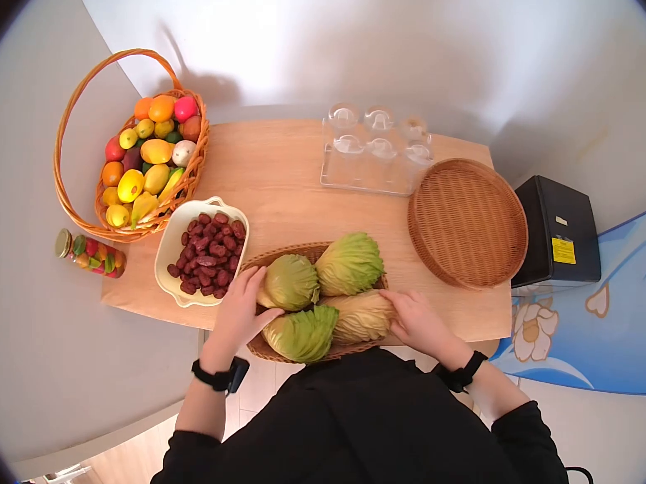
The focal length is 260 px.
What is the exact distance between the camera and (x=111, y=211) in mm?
444

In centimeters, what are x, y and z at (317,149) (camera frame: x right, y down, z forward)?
(-1.7, -25.6, 67.3)

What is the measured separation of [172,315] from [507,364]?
4.542 ft

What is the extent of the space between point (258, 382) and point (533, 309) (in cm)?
142.7

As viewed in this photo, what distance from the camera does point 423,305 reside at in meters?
0.40

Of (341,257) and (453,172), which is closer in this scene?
(341,257)

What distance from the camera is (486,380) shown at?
11.69 inches

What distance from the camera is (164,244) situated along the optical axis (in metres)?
0.52

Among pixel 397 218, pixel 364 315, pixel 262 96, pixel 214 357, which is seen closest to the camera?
pixel 214 357

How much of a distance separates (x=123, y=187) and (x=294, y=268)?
0.44 m

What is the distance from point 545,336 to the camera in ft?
2.28

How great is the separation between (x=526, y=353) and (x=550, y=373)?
0.20 meters

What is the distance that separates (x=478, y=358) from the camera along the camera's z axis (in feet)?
1.09

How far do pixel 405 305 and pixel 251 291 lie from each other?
0.26 metres

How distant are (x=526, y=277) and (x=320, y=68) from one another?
0.85 meters

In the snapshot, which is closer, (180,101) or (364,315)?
(364,315)

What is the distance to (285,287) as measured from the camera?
42.4 centimetres

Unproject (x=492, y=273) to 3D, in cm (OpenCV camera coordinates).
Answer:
(43.9, 8.0, 55.7)

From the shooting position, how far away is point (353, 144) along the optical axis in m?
0.48

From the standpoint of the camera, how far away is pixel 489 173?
1.953ft

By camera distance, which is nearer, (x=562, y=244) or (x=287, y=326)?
(x=287, y=326)

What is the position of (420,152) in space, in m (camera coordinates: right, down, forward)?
(0.197, -0.184, 0.473)

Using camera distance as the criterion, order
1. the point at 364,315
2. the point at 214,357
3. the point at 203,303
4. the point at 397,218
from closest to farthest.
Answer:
the point at 214,357
the point at 364,315
the point at 203,303
the point at 397,218
